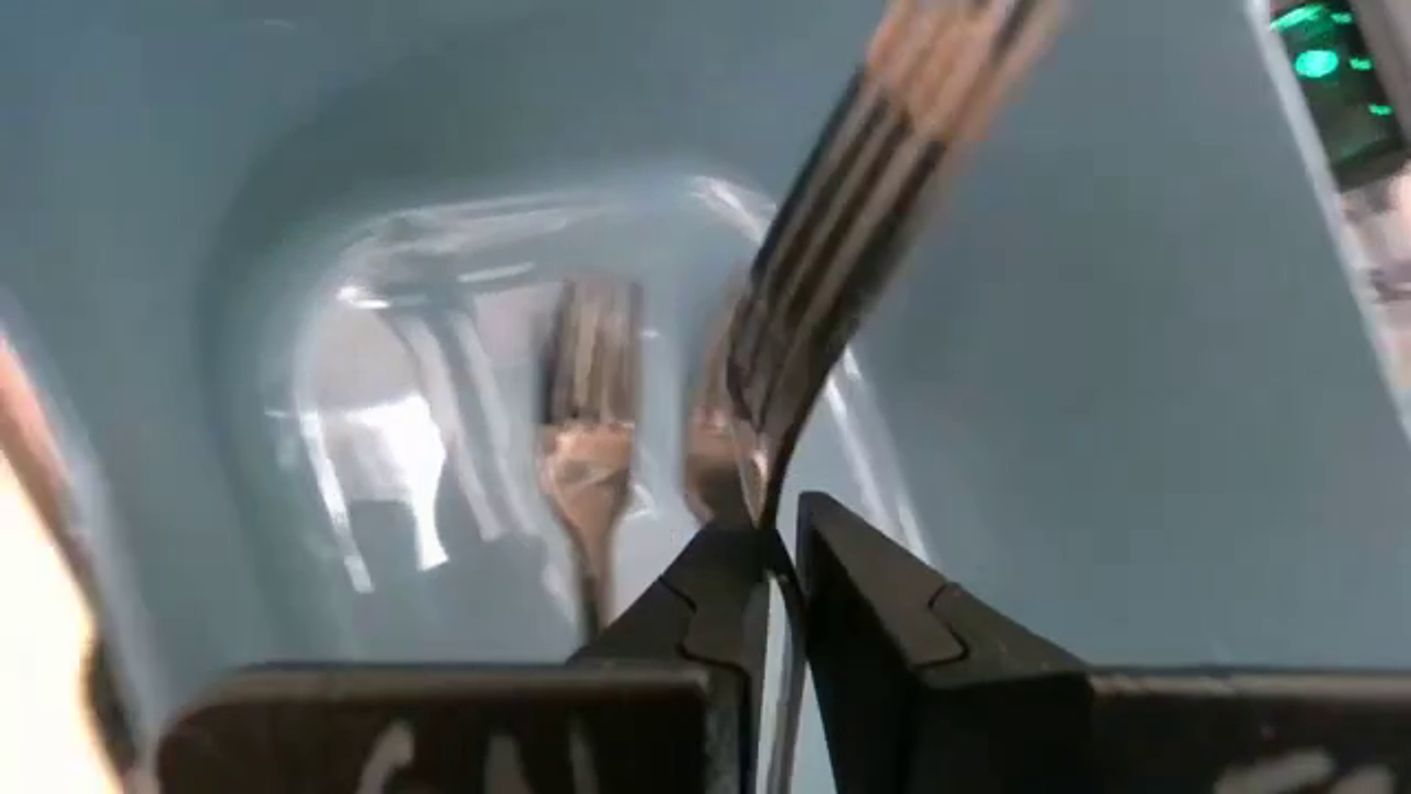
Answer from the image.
the depth at the silver fork at (596, 342)? About 18.3 cm
how long is the silver fork at (596, 342) actually, not in the image About 7.7 cm
the silver fork at (596, 342) how wide About 2.3 cm
